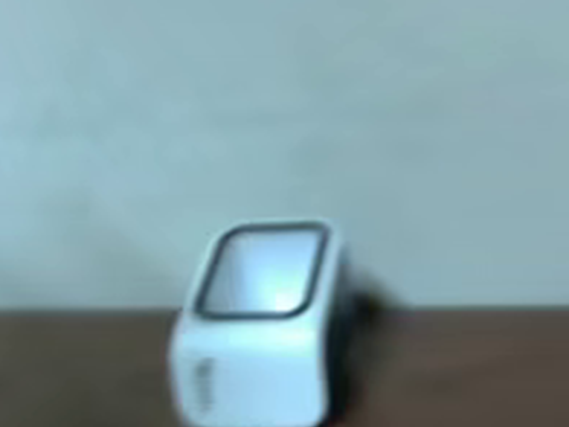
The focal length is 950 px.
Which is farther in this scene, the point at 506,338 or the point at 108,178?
the point at 108,178

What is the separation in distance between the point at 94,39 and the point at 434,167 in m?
0.244

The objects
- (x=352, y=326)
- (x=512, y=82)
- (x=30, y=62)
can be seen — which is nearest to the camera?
(x=512, y=82)

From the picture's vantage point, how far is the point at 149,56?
67.3 centimetres

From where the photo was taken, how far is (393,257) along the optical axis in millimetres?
663

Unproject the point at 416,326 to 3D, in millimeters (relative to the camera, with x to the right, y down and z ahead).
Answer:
(92, 78, 643)

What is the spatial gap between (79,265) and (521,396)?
1.207 feet

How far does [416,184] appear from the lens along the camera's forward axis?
64.0 centimetres

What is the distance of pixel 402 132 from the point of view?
2.067 feet

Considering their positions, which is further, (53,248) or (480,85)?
(53,248)

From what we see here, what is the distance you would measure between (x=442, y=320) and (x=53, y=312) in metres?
0.309

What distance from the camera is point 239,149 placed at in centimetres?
67.4

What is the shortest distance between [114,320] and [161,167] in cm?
12.6

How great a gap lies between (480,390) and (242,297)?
0.151 metres

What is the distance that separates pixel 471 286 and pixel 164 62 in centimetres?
25.7

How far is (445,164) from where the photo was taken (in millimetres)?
628

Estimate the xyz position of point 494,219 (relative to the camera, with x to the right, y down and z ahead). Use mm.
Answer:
(143, 3, 629)

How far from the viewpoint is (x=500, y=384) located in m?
0.552

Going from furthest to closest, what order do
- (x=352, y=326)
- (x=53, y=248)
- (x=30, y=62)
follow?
(x=53, y=248) > (x=30, y=62) > (x=352, y=326)

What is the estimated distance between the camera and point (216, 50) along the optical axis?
65.5 cm

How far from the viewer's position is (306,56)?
2.085 ft

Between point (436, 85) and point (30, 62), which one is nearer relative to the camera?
point (436, 85)

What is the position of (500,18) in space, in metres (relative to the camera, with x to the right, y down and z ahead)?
(0.135, -0.120, 0.585)
